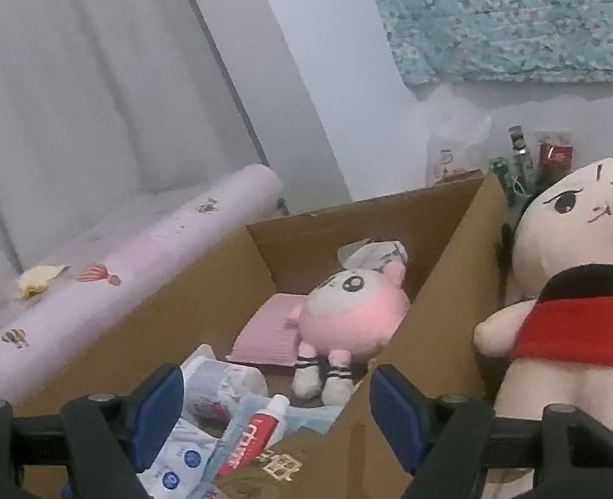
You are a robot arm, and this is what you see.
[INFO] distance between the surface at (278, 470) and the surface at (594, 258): 8.9in.
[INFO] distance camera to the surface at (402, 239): 18.7in.
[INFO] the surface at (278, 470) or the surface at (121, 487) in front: The surface at (121, 487).
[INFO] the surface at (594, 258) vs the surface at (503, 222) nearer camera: The surface at (594, 258).
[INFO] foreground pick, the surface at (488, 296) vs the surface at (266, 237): The surface at (488, 296).
